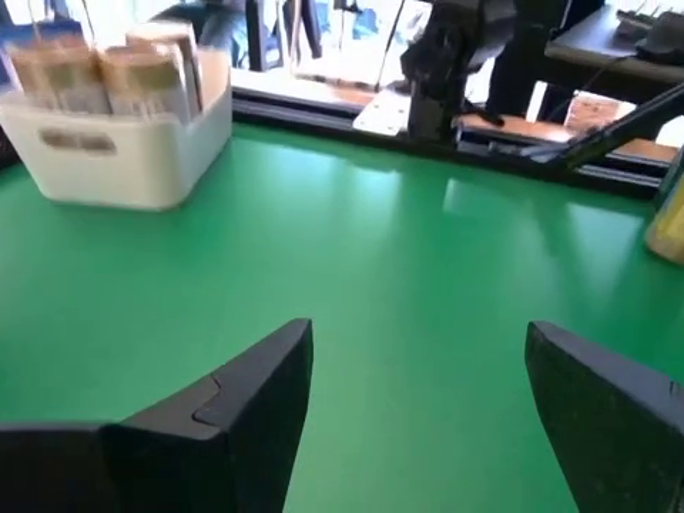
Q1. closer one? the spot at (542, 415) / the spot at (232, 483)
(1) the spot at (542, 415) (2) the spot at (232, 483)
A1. 2

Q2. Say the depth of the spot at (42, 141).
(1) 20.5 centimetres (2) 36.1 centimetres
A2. 2

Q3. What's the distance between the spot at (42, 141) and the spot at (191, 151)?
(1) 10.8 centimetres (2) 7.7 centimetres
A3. 1

